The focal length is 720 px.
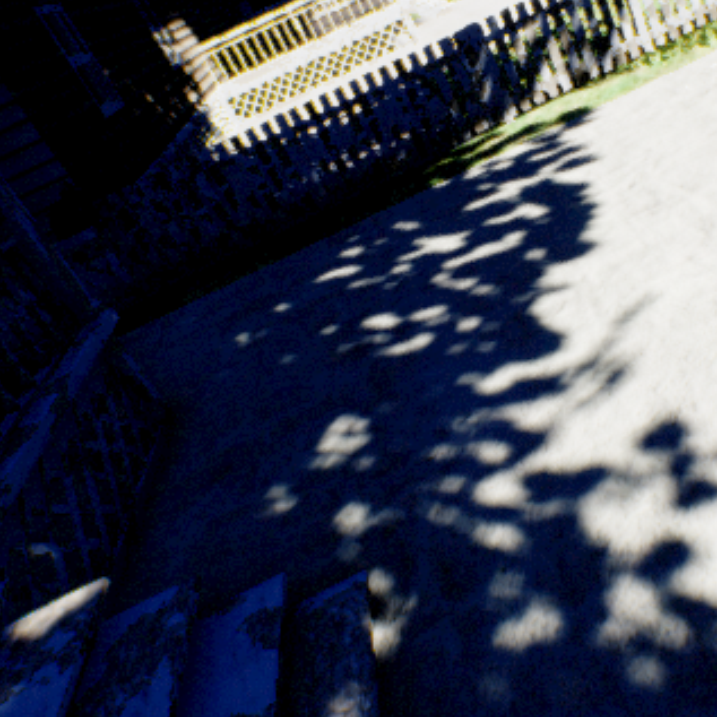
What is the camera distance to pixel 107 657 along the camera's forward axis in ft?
11.2

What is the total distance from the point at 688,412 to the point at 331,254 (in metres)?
4.86

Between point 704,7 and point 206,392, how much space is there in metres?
7.32

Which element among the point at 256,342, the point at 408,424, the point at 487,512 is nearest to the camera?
the point at 487,512

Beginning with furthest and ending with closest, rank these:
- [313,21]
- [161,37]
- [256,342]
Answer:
[313,21], [161,37], [256,342]

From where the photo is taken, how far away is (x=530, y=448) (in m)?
3.90

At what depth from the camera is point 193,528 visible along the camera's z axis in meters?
4.96

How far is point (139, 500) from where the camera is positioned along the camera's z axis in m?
5.45

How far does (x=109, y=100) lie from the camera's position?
1119 cm

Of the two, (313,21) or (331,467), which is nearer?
(331,467)

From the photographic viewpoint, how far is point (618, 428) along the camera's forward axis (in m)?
3.67

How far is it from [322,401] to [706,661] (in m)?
3.25

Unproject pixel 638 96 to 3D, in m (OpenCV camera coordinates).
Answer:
(3.08, -2.88, 7.26)

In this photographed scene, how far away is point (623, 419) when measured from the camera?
3697 millimetres

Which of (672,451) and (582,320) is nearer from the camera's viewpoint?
(672,451)

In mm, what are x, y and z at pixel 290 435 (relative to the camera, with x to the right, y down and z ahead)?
(-413, 480, 5250)

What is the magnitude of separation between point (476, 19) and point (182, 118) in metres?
7.68

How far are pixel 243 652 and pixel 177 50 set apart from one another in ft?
48.9

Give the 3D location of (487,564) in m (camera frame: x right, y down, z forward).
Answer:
(0.62, 0.92, 3.48)

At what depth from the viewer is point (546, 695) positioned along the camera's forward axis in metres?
2.86

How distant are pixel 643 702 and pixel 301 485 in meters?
2.51

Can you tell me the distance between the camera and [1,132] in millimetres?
8410
